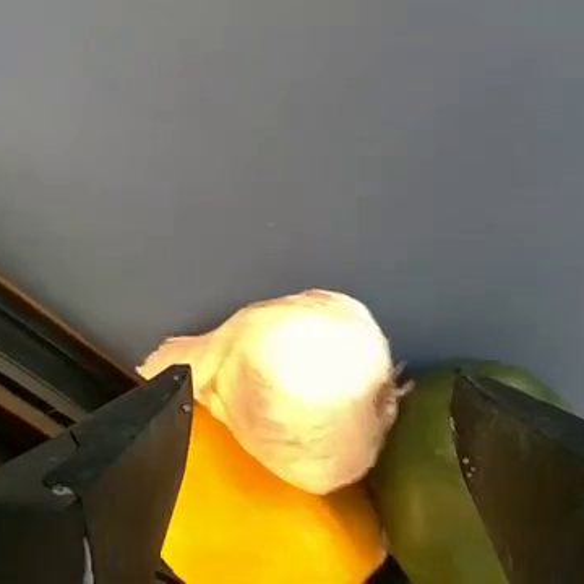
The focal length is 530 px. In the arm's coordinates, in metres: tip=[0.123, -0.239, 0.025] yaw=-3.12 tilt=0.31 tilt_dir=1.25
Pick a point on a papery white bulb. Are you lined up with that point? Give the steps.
Papery white bulb: at (291, 386)
Where the gripper would land: (305, 371)
Error right in the image ~ -0.003 m
Error up in the image ~ -0.003 m
Image right, in the arm's axes = (cos(yaw), sin(yaw)) = (cos(-3.12), sin(-3.12)) = (-1.000, -0.022)
Image up, in the arm's axes = (-sin(yaw), cos(yaw)) = (0.022, -1.000)
Move = error right * image right + error up * image up = -0.003 * (-1.000, -0.022) + (-0.003) * (0.022, -1.000) = (0.003, 0.003) m
Goal = tip + move = (0.123, -0.239) + (0.003, 0.003) = (0.126, -0.236) m
Distance to move = sqrt(0.003**2 + 0.003**2) = 0.004 m
Lined up (within 0.02 m)? 0.004 < 0.02, so yes
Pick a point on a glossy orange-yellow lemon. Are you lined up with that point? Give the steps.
Glossy orange-yellow lemon: at (260, 511)
Where the gripper would land: (305, 371)
Error right in the image ~ -0.009 m
Error up in the image ~ -0.036 m
Image right, in the arm's axes = (cos(yaw), sin(yaw)) = (cos(-3.12), sin(-3.12)) = (-1.000, -0.022)
Image up, in the arm's axes = (-sin(yaw), cos(yaw)) = (0.022, -1.000)
Move = error right * image right + error up * image up = -0.009 * (-1.000, -0.022) + (-0.036) * (0.022, -1.000) = (0.008, 0.036) m
Goal = tip + move = (0.123, -0.239) + (0.008, 0.036) = (0.131, -0.203) m
Distance to move = sqrt(0.008**2 + 0.036**2) = 0.037 m
Lined up (within 0.02 m)? 0.037 >= 0.02, so no
